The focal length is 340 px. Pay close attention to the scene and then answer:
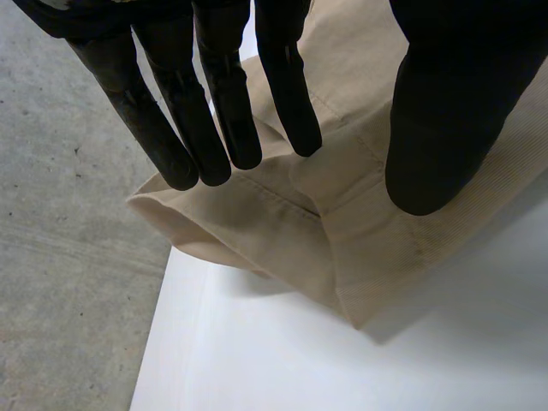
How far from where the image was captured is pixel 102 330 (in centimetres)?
42.9

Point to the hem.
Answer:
(282, 231)

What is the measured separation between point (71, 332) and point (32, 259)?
10.2 centimetres

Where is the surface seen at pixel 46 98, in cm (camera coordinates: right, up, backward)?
(-32.1, 15.6, -46.9)

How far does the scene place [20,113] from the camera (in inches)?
17.42

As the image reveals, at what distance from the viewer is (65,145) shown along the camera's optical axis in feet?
1.531

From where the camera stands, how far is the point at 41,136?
451 millimetres

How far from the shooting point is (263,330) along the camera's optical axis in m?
0.212

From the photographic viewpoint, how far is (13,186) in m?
0.415

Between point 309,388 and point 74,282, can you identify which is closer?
point 309,388

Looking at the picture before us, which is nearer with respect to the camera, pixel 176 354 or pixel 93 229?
pixel 176 354

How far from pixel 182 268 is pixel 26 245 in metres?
0.190

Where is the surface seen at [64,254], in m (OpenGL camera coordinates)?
(-0.270, -0.060, -0.428)

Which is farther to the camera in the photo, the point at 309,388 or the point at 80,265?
the point at 80,265

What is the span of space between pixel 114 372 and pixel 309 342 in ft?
1.187

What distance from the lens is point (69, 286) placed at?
42.2cm

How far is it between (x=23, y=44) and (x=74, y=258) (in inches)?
12.22

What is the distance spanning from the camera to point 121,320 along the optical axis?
0.445 metres
